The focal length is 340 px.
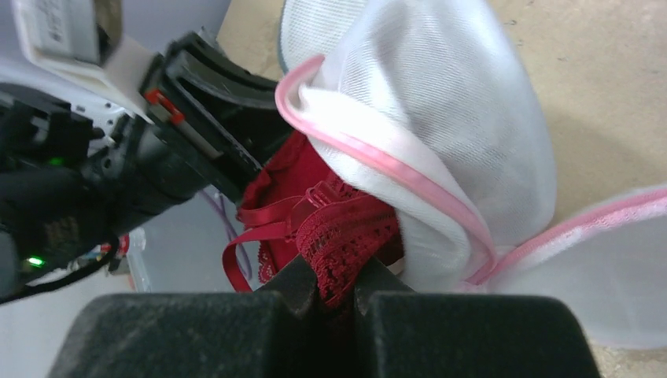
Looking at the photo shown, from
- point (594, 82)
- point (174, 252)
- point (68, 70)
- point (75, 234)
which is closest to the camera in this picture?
point (68, 70)

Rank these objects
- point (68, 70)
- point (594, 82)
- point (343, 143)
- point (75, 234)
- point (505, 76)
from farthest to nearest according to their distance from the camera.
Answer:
1. point (594, 82)
2. point (75, 234)
3. point (68, 70)
4. point (505, 76)
5. point (343, 143)

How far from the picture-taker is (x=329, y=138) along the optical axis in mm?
102

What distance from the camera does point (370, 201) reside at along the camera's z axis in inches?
4.14

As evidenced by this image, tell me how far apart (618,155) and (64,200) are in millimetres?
336

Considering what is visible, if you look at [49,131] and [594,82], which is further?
[594,82]

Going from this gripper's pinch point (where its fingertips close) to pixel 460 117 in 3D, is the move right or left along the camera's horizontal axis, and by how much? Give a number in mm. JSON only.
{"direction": "right", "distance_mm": 43}

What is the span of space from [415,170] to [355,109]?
26mm

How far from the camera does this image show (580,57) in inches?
9.72

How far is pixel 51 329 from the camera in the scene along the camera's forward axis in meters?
2.217

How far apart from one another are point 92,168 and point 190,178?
56mm

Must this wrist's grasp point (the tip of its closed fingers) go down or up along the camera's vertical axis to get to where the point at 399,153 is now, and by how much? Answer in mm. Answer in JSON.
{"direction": "up", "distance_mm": 27}

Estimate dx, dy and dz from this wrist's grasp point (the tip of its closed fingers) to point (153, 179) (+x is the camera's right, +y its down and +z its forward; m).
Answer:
(-0.110, -0.024, 0.054)

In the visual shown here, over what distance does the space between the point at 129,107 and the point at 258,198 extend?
79mm

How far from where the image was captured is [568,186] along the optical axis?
0.818 ft

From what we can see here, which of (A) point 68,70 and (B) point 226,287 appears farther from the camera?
(B) point 226,287

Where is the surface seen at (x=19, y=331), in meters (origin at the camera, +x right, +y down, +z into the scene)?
(-2.004, 0.851, 2.114)

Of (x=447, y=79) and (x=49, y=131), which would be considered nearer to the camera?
(x=447, y=79)

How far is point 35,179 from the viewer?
6.46 inches

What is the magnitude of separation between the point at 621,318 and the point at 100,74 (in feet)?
1.065

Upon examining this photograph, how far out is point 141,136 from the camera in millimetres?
199

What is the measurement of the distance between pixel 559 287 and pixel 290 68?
0.331m

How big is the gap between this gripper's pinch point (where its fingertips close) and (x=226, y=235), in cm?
44.3

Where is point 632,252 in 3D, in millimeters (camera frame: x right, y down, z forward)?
(180, 35, 207)

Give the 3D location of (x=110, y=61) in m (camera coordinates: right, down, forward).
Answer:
(-0.108, -0.063, 0.159)

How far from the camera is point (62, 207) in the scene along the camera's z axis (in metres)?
0.167

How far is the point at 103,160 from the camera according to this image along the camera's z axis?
203 millimetres
